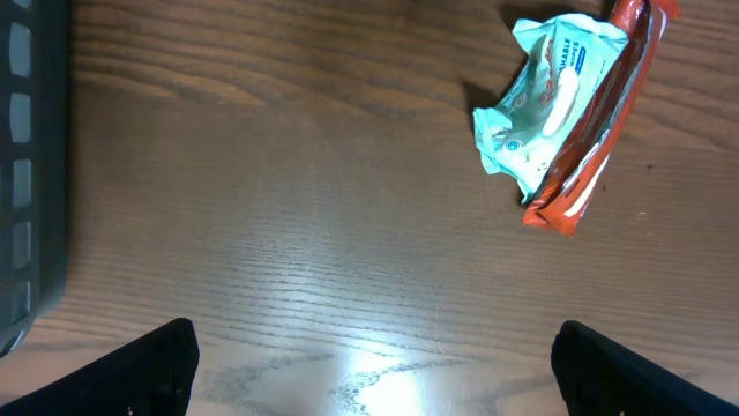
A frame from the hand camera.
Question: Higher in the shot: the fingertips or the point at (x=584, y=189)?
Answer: the point at (x=584, y=189)

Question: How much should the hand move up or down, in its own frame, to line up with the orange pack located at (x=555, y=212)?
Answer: down: 0.044 m

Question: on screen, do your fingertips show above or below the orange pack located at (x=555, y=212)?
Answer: below

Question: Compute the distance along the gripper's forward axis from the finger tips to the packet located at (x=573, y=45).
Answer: 0.177 m

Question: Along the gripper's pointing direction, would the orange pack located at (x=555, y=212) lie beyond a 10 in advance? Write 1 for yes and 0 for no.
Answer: 0

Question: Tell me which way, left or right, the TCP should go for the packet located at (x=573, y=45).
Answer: right

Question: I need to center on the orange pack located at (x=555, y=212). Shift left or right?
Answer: right

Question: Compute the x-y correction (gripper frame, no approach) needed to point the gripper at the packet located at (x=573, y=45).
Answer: right: 0.123 m and up: 0.062 m

